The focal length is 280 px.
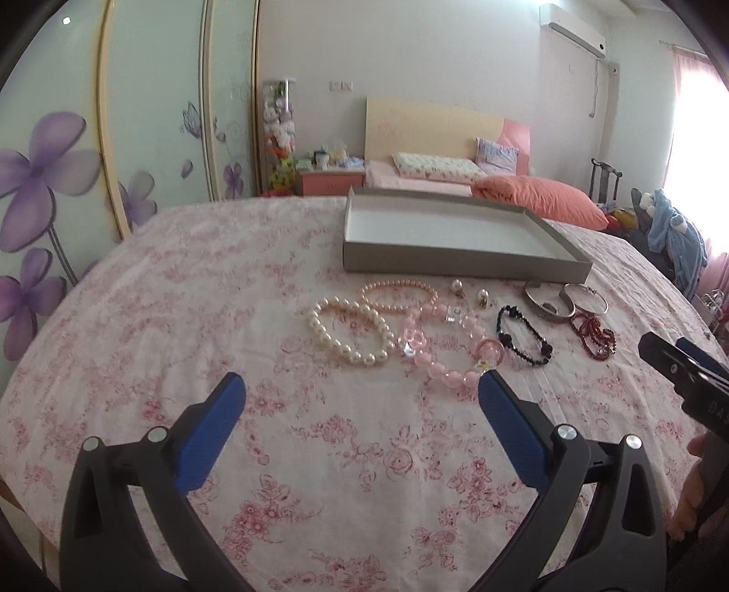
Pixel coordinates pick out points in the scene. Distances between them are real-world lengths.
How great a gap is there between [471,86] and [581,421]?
252.0 centimetres

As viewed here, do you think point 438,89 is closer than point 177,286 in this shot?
No

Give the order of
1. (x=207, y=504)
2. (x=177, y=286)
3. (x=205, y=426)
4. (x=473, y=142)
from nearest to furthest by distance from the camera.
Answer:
(x=205, y=426) < (x=207, y=504) < (x=177, y=286) < (x=473, y=142)

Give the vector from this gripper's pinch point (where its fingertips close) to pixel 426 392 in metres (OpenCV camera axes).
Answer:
(0.043, 0.029, 0.047)

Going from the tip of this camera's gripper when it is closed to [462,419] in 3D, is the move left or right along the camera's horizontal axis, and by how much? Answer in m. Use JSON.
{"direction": "right", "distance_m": 0.064}

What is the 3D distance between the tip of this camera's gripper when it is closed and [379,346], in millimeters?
80

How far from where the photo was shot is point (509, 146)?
75.96 inches

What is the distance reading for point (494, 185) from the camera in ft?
4.222

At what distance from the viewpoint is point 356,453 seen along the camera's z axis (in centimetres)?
14.2

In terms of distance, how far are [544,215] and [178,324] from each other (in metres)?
1.413

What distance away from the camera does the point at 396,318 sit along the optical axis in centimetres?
23.5

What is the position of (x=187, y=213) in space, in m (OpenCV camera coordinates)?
(-0.330, -0.158, 0.434)

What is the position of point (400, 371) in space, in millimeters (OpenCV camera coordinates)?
(26, 52, 191)

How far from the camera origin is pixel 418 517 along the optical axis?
11.0 cm

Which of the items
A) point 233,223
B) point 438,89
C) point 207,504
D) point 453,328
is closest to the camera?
point 207,504

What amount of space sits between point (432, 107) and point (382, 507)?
2385 millimetres

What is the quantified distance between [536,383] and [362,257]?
196 mm

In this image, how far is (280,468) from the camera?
0.130m

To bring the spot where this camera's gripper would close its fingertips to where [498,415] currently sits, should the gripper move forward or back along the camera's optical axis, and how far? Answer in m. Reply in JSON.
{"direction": "back", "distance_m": 0.044}

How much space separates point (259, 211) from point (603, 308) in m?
0.530

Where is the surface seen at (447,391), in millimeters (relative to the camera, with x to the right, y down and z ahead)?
(58, 65, 178)

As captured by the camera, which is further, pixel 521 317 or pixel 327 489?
pixel 521 317

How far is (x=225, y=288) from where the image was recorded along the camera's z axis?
0.255 m

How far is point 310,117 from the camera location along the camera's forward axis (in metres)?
1.847

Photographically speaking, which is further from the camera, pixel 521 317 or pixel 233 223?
pixel 233 223

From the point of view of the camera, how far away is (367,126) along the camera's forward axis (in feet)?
6.142

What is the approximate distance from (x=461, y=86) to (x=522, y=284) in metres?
2.313
